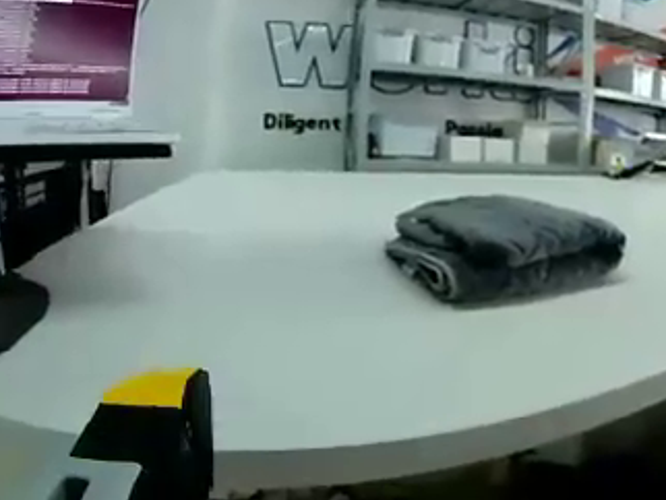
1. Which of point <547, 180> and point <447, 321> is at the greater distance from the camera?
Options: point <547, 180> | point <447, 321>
point <547, 180>
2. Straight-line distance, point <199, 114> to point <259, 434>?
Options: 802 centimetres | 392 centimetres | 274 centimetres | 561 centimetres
274 centimetres
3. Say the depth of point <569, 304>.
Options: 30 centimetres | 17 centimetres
30 centimetres
